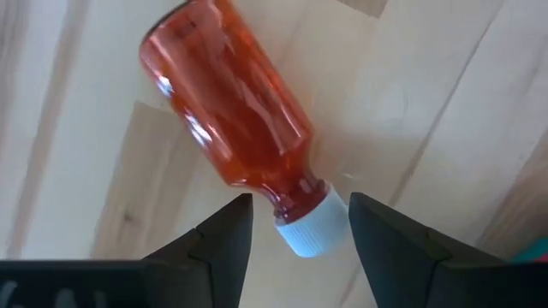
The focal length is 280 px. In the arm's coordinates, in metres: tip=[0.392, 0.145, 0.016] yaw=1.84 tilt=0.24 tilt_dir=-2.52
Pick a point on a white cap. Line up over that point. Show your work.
White cap: at (312, 234)
Going straight down, the gripper lands at: (301, 202)
Offset right in the picture ≈ 0.005 m
Offset up in the picture ≈ -0.013 m
Picture right, in the arm's axes = (cos(yaw), sin(yaw)) = (cos(1.84), sin(1.84)) = (-0.266, 0.964)
Picture up, in the arm's axes = (-sin(yaw), cos(yaw)) = (-0.964, -0.266)
Move = offset right × picture right + offset up × picture up = 0.005 × (-0.266, 0.964) + (-0.013) × (-0.964, -0.266) = (0.011, 0.008) m
Target = tip + move = (0.392, 0.145) + (0.011, 0.008) = (0.403, 0.153) m
Distance to move = √(0.011² + 0.008²) = 0.014 m
Lined up already (within 0.02 m)? 0.014 < 0.02, so yes
